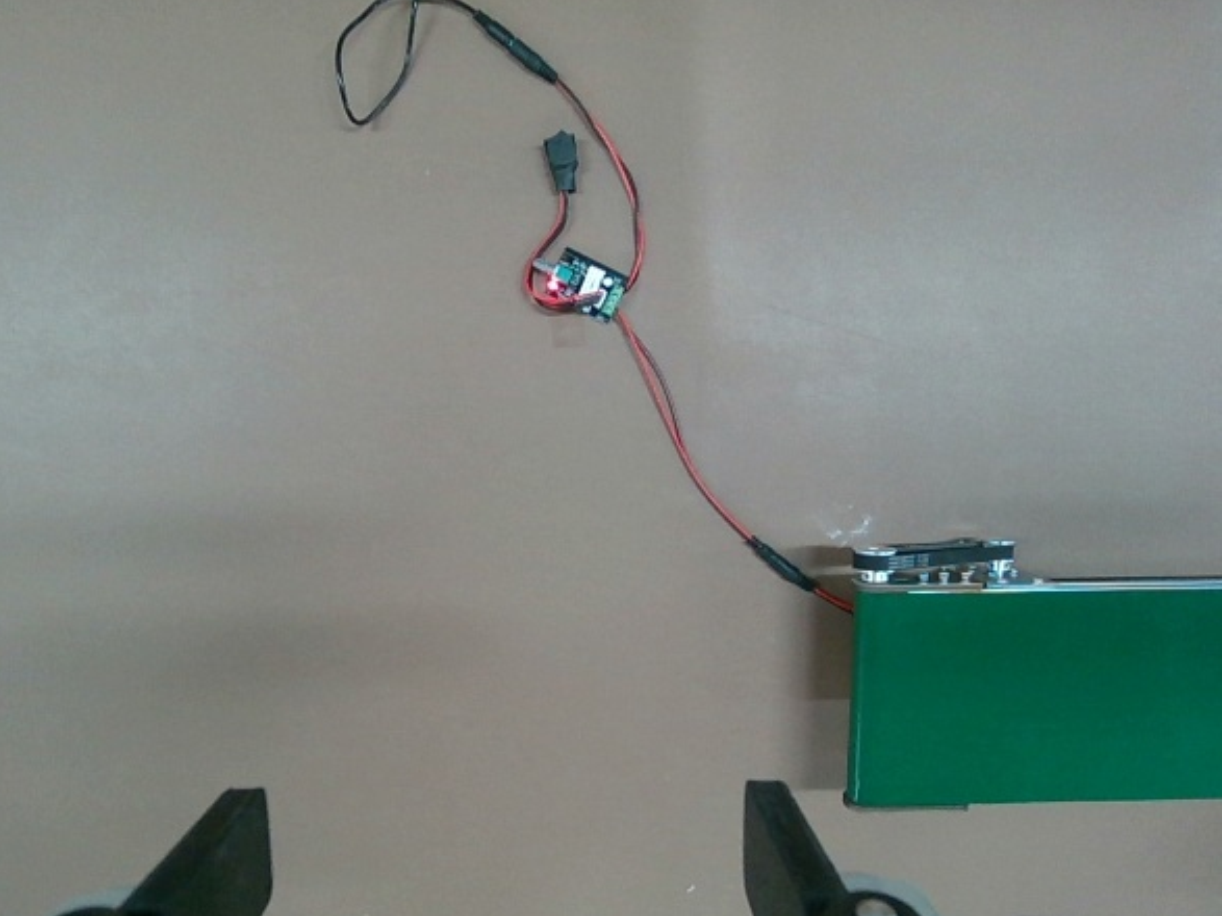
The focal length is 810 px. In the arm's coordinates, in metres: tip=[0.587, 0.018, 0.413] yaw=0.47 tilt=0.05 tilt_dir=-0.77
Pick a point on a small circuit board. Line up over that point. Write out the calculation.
Small circuit board: pixel (577, 275)
Going straight down, the gripper lands at: (539, 506)
Error right in the image ≈ 0.030 m
Error up in the image ≈ 0.160 m
Image right, in the arm's axes = (cos(yaw), sin(yaw)) = (cos(0.47), sin(0.47)) = (0.892, 0.453)
Image up, in the arm's axes = (-sin(yaw), cos(yaw)) = (-0.453, 0.892)
Move = error right × image right + error up × image up = 0.030 × (0.892, 0.453) + 0.160 × (-0.453, 0.892) = (-0.046, 0.156) m
Target = tip + move = (0.587, 0.018) + (-0.046, 0.156) = (0.541, 0.174) m
Length of the move = √((-0.046)² + 0.156²) = 0.163 m
Lined up before moving (within 0.02 m)? 0.163 ≥ 0.02, so no
